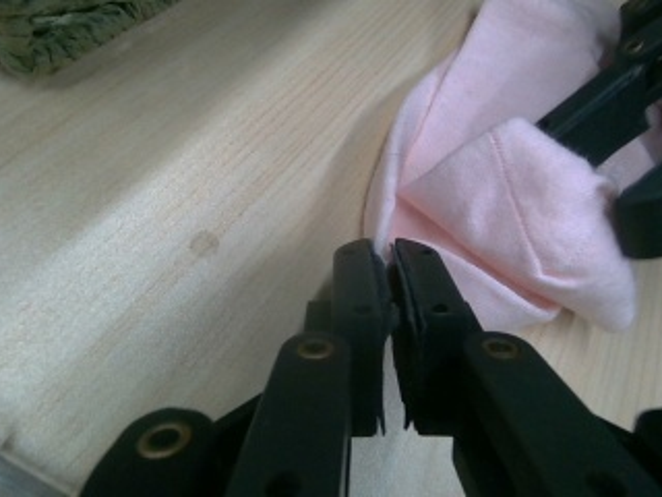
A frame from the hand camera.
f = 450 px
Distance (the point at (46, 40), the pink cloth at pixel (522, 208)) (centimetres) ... 10.2
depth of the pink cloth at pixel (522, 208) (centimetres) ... 9.7
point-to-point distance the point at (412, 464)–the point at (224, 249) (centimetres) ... 6.6
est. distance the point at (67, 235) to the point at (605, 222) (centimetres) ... 11.1
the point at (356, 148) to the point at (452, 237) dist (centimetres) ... 3.9
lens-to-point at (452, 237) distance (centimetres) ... 10.7
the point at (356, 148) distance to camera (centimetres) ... 12.6
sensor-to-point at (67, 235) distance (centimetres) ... 8.8
